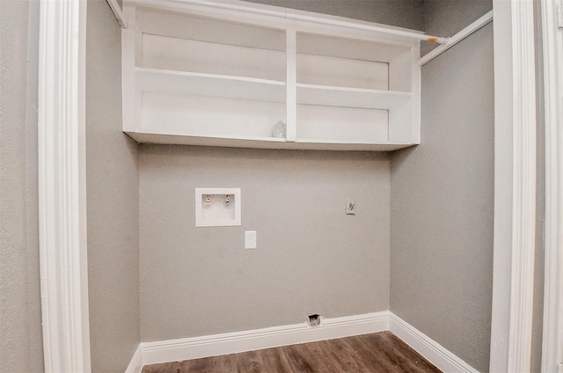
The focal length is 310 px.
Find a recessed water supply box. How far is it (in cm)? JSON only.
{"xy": [217, 207], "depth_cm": 186.8}
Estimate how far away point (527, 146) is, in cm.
118.3
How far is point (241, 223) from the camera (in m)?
1.876
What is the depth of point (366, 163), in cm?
206.0
